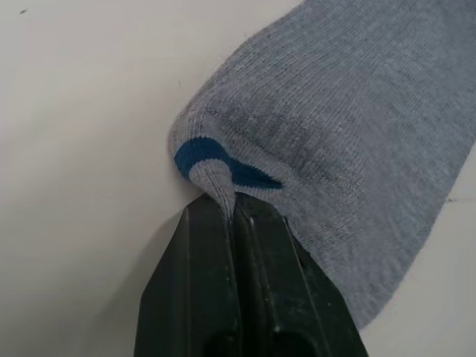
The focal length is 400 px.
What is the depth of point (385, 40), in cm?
12.2
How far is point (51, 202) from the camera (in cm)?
9.5
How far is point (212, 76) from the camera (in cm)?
11.0
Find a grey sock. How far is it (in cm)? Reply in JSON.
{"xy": [345, 117], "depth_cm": 10.4}
